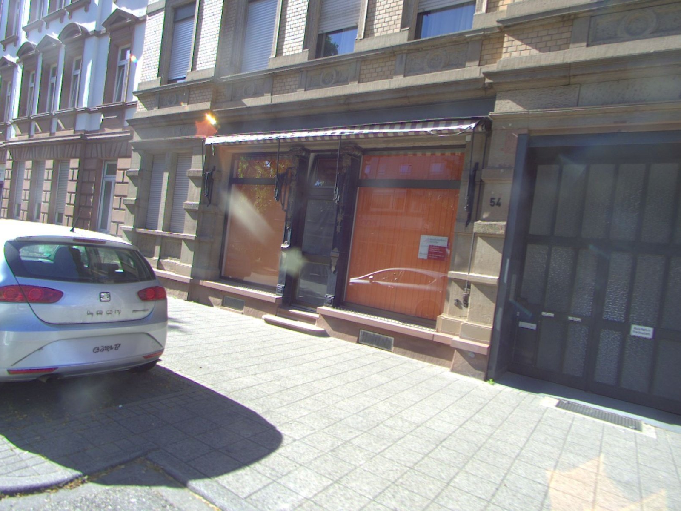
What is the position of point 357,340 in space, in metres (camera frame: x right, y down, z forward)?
(0.31, 1.47, 7.49)

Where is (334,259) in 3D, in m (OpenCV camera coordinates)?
(-0.12, 0.08, 8.09)

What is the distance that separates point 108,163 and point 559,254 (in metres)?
13.1

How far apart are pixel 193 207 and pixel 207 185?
2.13 ft

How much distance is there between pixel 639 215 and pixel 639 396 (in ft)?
7.98

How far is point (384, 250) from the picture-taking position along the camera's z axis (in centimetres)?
799

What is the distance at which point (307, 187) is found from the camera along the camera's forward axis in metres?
8.87

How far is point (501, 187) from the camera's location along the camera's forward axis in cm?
624

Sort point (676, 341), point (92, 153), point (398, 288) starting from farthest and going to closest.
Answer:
point (92, 153) > point (398, 288) > point (676, 341)

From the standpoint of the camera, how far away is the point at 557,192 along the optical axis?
656cm

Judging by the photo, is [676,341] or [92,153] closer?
[676,341]

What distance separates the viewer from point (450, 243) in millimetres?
7237

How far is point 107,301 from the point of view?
368 centimetres

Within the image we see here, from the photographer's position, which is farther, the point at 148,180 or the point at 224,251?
the point at 148,180

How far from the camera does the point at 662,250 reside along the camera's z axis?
5.79m

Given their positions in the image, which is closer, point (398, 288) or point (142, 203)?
point (398, 288)

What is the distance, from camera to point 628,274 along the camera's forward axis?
598 centimetres

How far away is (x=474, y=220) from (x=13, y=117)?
1972cm

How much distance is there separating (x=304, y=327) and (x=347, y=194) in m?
2.57

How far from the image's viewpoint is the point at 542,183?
680cm

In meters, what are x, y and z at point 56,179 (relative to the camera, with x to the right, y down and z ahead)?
(-10.06, -2.57, 14.94)

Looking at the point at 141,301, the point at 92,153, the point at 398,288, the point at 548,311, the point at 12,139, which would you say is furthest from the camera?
the point at 12,139

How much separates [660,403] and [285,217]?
7.26 m
